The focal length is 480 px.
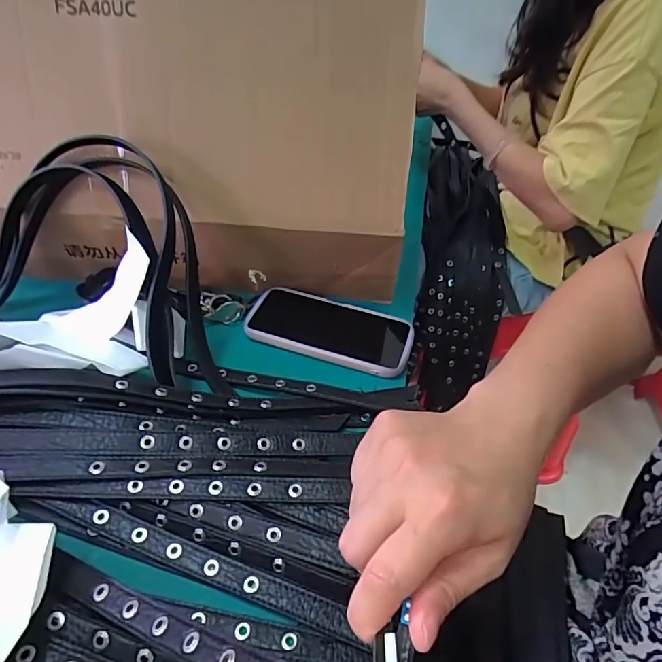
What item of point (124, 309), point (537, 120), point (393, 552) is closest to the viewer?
point (393, 552)

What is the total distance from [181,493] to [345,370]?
0.198m

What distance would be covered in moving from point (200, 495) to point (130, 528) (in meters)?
0.055

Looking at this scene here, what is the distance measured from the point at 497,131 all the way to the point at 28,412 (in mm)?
777

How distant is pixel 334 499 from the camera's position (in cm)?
34.7

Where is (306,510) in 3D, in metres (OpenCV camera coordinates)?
(-0.018, 0.131, 0.346)

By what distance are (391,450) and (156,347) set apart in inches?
10.69

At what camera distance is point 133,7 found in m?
0.435

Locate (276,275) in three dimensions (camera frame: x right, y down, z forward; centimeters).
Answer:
(-6.2, -6.3, 53.9)

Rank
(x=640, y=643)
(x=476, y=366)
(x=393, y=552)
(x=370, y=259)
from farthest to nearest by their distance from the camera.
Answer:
1. (x=476, y=366)
2. (x=370, y=259)
3. (x=640, y=643)
4. (x=393, y=552)

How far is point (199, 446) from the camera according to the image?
372 millimetres

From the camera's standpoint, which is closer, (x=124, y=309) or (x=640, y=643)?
(x=640, y=643)

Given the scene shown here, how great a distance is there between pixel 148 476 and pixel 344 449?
151 mm

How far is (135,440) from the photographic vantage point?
14.38 inches

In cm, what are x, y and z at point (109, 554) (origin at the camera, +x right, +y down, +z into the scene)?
(-15.6, 15.8, 33.7)

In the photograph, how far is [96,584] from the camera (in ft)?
0.993

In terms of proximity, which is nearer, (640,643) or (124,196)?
(640,643)

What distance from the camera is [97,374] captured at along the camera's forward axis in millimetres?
388

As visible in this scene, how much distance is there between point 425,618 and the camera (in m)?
0.194

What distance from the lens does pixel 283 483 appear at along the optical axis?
1.165ft

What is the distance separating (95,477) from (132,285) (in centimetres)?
16.7

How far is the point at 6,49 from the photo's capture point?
43.6 centimetres

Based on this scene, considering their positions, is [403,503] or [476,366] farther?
[476,366]
